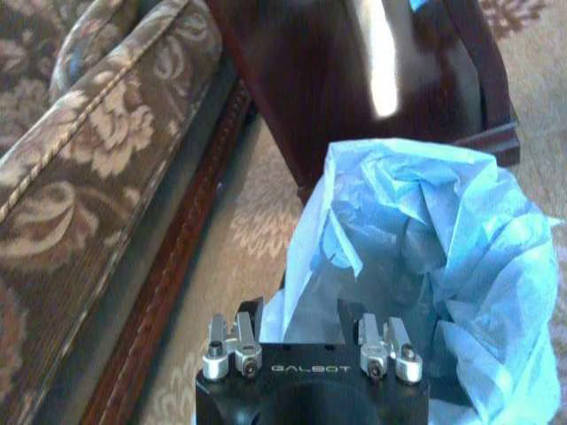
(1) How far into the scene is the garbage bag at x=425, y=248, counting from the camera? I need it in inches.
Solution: 11.3
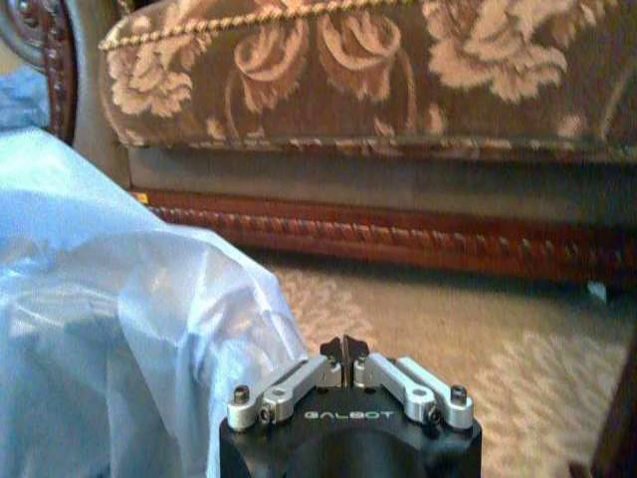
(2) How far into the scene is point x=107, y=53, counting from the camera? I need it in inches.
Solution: 24.8
